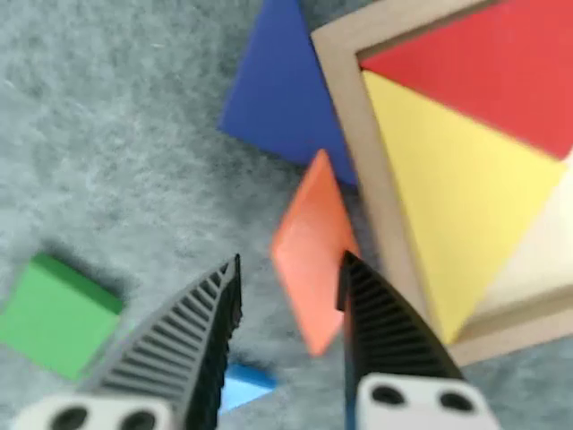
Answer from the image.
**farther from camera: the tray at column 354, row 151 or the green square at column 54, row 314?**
the green square

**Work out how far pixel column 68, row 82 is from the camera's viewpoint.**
12.1 cm

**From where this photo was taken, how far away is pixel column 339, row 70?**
11.0 cm

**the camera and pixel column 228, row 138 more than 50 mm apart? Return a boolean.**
true

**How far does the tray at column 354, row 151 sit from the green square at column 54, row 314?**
11.5 cm

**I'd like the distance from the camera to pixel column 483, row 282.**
12.9 cm

